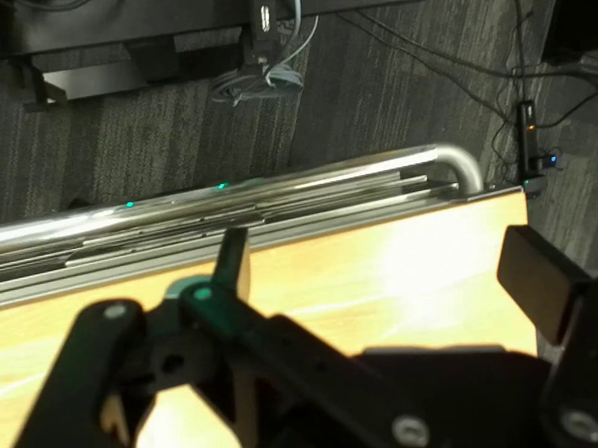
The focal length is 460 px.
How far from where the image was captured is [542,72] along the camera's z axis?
120.3 centimetres

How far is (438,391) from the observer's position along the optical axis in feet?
0.271

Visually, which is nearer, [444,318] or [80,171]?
[444,318]

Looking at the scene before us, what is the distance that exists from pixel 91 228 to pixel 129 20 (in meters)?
0.168

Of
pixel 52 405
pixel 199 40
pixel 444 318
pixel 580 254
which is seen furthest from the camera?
pixel 580 254

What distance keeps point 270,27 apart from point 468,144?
94.9cm

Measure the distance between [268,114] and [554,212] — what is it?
2.800 feet

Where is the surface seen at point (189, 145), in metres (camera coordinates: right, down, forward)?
(-0.256, -0.182, 1.068)

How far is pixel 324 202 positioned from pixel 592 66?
1.121m

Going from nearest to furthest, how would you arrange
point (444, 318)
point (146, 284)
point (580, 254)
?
point (146, 284), point (444, 318), point (580, 254)

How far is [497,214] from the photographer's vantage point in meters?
0.429

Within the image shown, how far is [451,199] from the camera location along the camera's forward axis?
1.411ft

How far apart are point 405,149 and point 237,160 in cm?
72.4

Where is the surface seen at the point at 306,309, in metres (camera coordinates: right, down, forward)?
(0.006, 0.077, 0.409)

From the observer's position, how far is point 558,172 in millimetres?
1271

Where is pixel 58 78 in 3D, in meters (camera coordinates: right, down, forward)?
(-0.485, -0.295, 0.929)

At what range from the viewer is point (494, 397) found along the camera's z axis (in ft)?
0.265

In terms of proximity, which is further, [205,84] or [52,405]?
[205,84]

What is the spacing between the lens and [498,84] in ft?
3.865

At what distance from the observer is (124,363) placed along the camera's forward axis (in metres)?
0.093

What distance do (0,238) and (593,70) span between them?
1.374 meters

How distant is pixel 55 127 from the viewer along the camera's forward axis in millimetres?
1009

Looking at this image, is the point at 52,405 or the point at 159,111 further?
the point at 159,111
